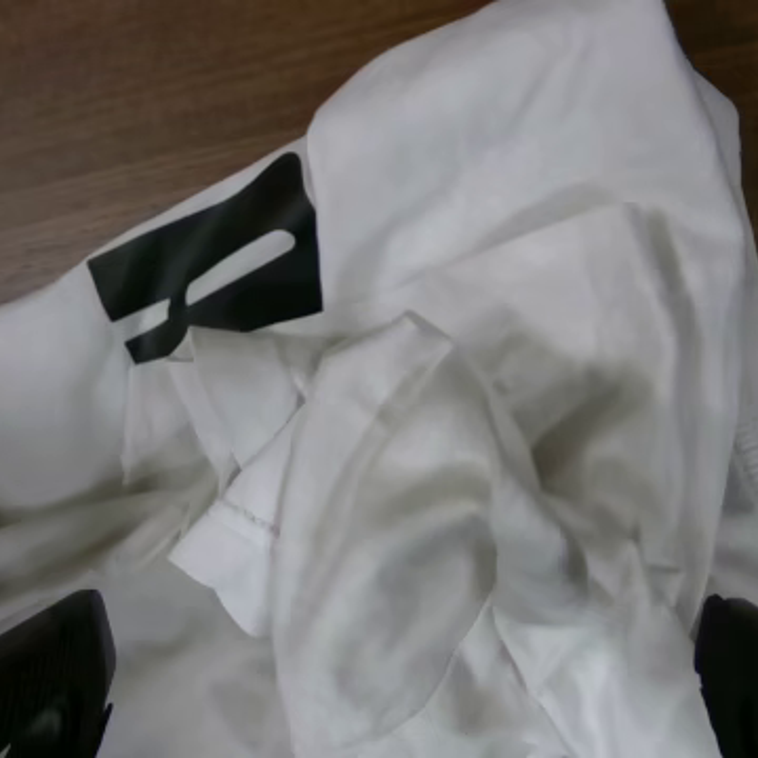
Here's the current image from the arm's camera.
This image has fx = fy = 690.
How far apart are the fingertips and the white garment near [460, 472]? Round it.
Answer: 0.06m
